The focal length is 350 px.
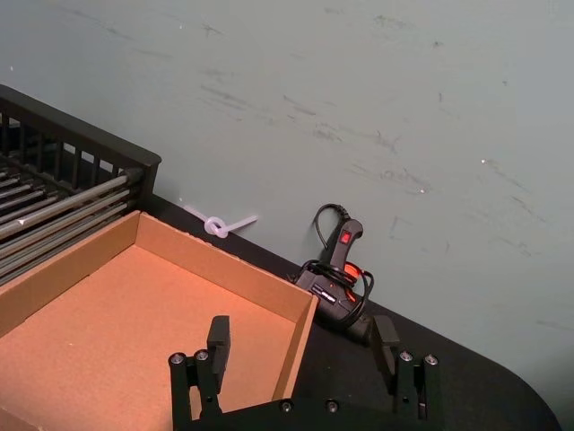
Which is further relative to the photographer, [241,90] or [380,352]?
[241,90]

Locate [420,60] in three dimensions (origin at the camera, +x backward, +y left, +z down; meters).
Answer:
(-0.325, -0.122, -0.149)

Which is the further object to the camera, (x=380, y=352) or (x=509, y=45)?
(x=509, y=45)

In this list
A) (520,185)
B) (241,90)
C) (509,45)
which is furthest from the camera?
(241,90)

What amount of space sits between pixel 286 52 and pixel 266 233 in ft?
0.688

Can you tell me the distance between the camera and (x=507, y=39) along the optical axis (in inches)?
11.79

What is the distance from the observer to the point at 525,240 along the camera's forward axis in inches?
13.89

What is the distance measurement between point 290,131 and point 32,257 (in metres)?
0.262

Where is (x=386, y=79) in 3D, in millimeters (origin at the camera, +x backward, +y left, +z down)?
(-340, -94, -137)

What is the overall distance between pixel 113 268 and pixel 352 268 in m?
0.242

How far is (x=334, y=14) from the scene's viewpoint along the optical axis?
33.4cm

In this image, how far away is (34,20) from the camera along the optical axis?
43.9 cm

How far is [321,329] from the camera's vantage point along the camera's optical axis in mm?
363

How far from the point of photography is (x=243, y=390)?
27.2cm

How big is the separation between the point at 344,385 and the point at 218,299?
0.142 meters

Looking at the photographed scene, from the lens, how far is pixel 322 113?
371 mm

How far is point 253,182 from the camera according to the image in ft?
1.400

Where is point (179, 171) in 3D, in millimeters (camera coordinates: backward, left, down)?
(-454, 140, -64)

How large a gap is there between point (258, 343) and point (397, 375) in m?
0.190

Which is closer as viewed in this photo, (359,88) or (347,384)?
(347,384)

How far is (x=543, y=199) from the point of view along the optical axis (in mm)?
334

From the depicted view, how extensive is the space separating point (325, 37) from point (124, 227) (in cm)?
26.9

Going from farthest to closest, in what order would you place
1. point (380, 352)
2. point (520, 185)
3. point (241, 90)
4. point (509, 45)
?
1. point (241, 90)
2. point (520, 185)
3. point (509, 45)
4. point (380, 352)
